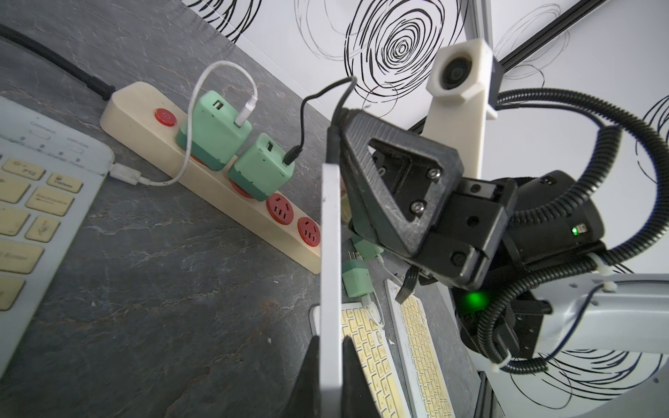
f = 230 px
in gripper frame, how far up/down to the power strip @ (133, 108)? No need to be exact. 7 cm up
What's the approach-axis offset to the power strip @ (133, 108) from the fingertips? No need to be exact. 13 cm
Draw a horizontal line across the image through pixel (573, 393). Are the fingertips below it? no
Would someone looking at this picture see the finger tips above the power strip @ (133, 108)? no
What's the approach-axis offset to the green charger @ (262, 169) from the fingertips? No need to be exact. 13 cm
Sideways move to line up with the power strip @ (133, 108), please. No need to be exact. 15 cm to the left
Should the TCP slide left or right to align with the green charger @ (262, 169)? left
